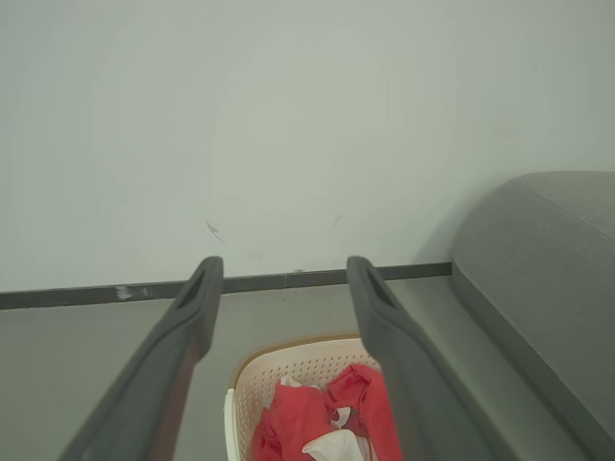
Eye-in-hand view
Operator: Which sits closer to the camera, pixel (75, 191) or pixel (522, 132), in this frame? Tell me briefly.
Robot: Pixel (75, 191), it seems.
Operator: Depth-wise, which is further back, pixel (316, 314) or pixel (91, 355)? Answer in a sentence.
Robot: Pixel (316, 314) is the more distant one.
Operator: Which has more distance from the camera: pixel (508, 283) or pixel (73, 47)? Answer in a sentence.
Robot: Pixel (508, 283) is the more distant one.
Operator: How much distance separates the camera from pixel (608, 57)? Tell me briefly.
Robot: Roughly 57.3 cm.
